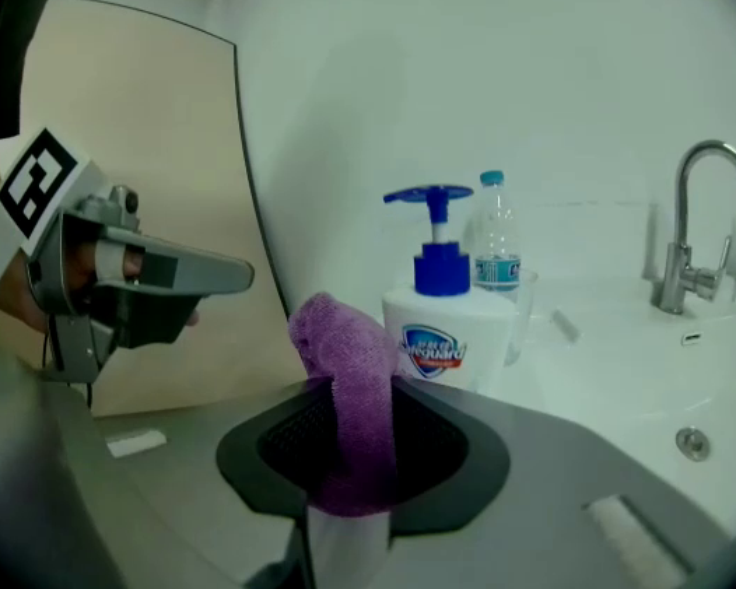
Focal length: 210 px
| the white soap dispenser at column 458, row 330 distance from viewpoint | 3.7 inches |
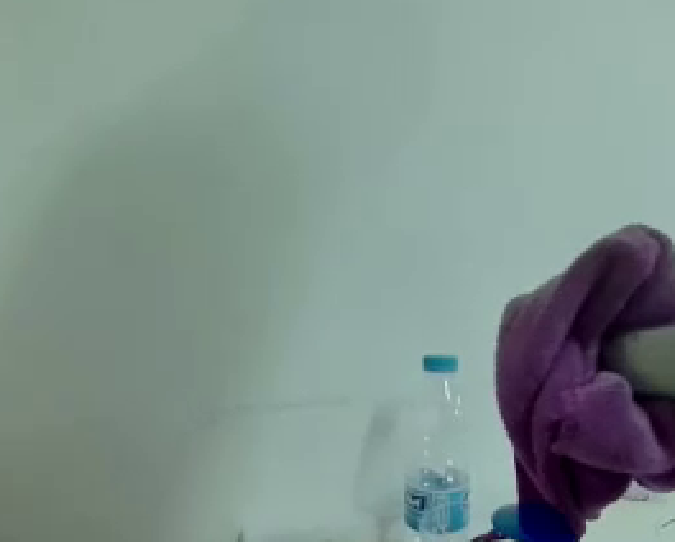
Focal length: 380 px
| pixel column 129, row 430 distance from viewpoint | 13.0 inches |
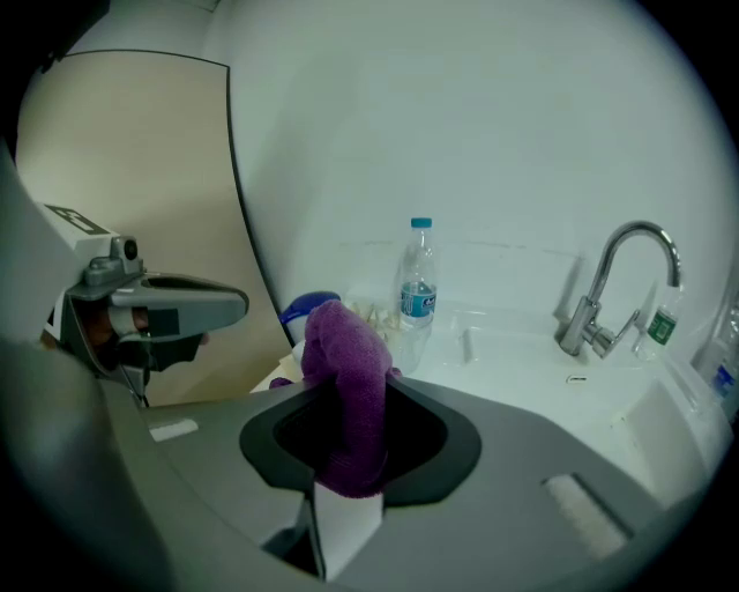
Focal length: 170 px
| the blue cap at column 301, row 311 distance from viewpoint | 4.7 inches |
